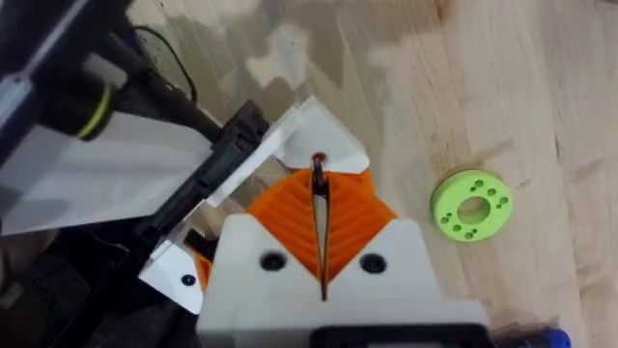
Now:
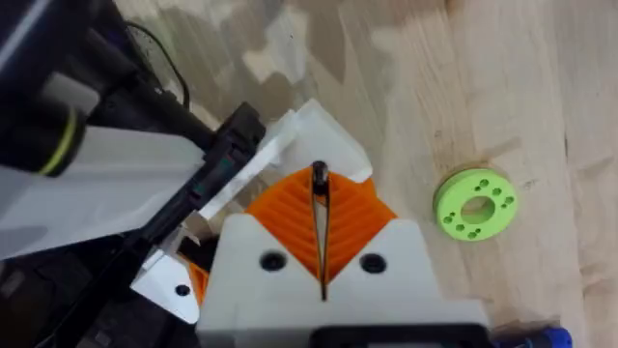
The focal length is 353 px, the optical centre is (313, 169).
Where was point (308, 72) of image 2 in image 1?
[308, 77]
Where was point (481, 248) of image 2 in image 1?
[478, 249]
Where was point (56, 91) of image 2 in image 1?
[93, 67]
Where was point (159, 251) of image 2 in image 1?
[167, 242]
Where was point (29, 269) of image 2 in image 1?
[28, 281]
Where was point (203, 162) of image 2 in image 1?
[211, 152]
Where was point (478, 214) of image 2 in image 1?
[474, 214]
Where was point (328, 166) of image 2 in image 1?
[328, 159]
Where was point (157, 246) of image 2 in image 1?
[165, 237]
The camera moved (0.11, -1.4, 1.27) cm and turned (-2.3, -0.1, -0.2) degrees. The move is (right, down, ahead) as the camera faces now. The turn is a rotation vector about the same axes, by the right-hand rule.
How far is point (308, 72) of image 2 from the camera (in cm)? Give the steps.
Match in image 1: (308, 77)
Lens distortion: small
With the camera's turn undone = (308, 77) rotated by (2.3, 0.1, 0.2) degrees = (309, 62)
Disparity in y = 62 - 72 = -10 px
Pixels from centre = 62 - 169 = -107 px
Depth = (focal length × move down - pixels from centre × move ahead) / disparity = (353 × (-1.4) - (-107) × 1.27) / (-10) = (-494.2 - (-135.89)) / (-10) = -358.31 / (-10) = 35.8 cm
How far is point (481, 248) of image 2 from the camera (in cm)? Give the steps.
Match in image 1: (478, 249)
Lens distortion: small
With the camera's turn undone = (478, 249) rotated by (2.3, 0.1, 0.2) degrees = (477, 235)
Disparity in y = 235 - 248 = -13 px
Pixels from centre = 235 - 169 = 66 px
Depth = (focal length × move down - pixels from centre × move ahead) / disparity = (353 × (-1.4) - 66 × 1.27) / (-13) = (-494.2 - 83.82) / (-13) = -578.02 / (-13) = 44.5 cm
